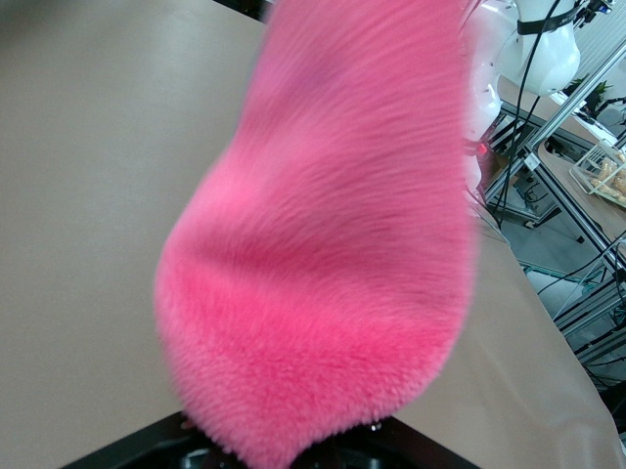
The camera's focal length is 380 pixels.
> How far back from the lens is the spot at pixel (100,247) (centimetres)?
It's 44.0 cm away.
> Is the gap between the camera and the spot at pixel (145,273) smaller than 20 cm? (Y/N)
N
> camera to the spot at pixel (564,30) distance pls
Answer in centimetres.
About 64.5 cm from the camera.
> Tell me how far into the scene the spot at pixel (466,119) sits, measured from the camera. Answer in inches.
Estimated at 3.7 in.
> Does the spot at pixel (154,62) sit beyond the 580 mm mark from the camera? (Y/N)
Y
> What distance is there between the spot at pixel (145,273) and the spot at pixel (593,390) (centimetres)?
It comes to 74.5 cm.
